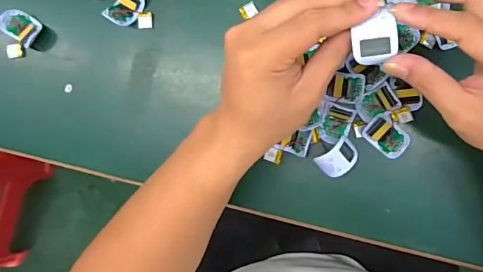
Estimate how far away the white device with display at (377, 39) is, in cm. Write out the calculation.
Opposite edges: (381, 8), (381, 64)
Physical size ~ 3.8 cm
Size in pixels = 64 - 8 = 56 px
Focal length ~ 410 px
Distance from the camera = focal length * physical size / size in pixels = 410 * 3.8 / 56 = 27.8 cm
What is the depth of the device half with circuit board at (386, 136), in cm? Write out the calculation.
Opposite edges: (370, 121), (404, 151)
Physical size ~ 4.5 cm
Size in pixels = sqrt((404 - 370)**2 + (151 - 121)**2) = 45 px
Distance from the camera = focal length * physical size / size in pixels = 410 * 4.5 / 45 = 41.0 cm
